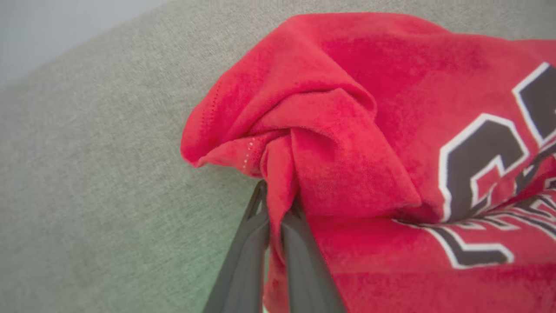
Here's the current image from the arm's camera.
Which is the more distant of point column 53, row 27 and point column 48, row 212?
[A] point column 48, row 212 [B] point column 53, row 27
Answer: [B]
Which is the more distant of point column 68, row 64 and point column 98, row 198?
[A] point column 98, row 198 [B] point column 68, row 64
Answer: [B]
Which is the more distant of point column 139, row 110 and point column 134, row 267?
[A] point column 134, row 267 [B] point column 139, row 110
Answer: [B]
